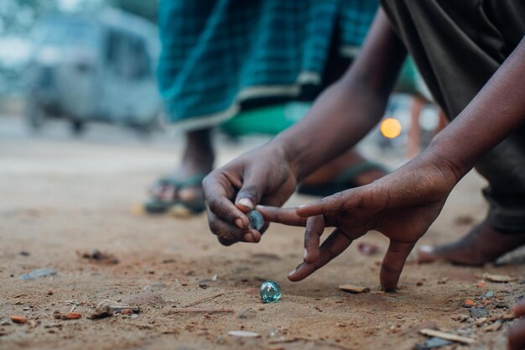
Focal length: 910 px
- the flip flop sandal located at (340, 180) depth: 1.8 m
- line length the flip flop sandal located at (340, 180) to the spot at pixel (165, 0): 0.5 m
- front-most of the spot at pixel (165, 0), the spot at pixel (404, 190): the spot at pixel (404, 190)
- range to the spot at pixel (475, 253): 1.3 m
- viewer distance to the spot at pixel (263, 101): 1.8 m
- Euclidean distance the spot at pixel (263, 101) to the spot at pixel (404, 190): 0.8 m
